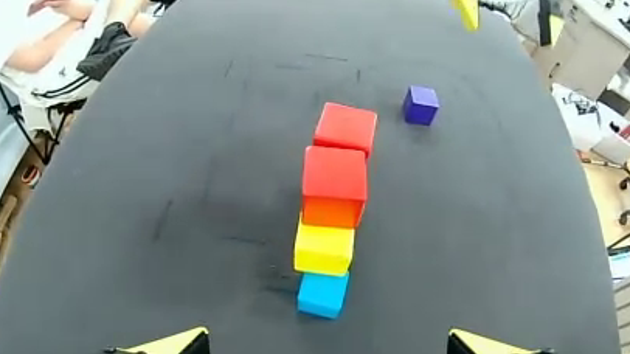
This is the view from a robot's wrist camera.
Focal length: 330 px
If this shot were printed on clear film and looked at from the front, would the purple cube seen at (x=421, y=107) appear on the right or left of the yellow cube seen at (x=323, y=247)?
right
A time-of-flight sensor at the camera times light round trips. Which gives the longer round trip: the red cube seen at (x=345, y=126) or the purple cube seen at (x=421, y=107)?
the purple cube
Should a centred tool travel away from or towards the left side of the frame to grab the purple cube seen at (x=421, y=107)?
away from
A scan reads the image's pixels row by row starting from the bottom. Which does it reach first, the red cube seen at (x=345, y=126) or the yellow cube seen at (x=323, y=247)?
the yellow cube
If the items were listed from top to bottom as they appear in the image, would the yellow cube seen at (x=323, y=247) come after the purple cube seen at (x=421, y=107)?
yes
